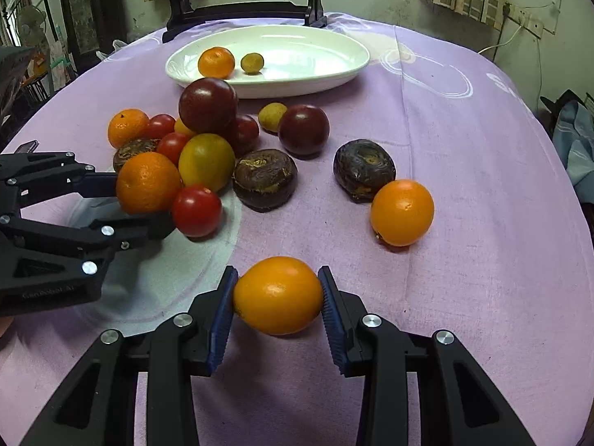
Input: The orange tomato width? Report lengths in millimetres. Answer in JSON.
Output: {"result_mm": 35}
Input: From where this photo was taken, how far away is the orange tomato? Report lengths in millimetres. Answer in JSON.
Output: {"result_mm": 93}
